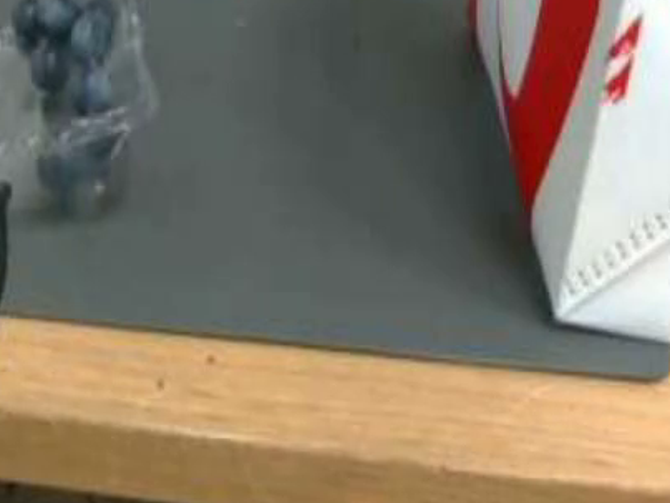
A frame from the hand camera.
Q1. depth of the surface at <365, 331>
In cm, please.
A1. around 28.4 centimeters

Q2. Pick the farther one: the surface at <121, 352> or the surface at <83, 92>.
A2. the surface at <83, 92>

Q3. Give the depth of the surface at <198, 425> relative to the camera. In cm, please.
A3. around 24.1 centimeters

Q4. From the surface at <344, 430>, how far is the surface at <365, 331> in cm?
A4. around 4.3 centimeters

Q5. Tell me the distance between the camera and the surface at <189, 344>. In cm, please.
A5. around 27.0 centimeters

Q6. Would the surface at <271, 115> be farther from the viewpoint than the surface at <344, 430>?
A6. yes

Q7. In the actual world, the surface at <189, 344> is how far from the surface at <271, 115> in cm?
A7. around 16.0 centimeters

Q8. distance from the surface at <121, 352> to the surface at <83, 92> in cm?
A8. around 13.3 centimeters

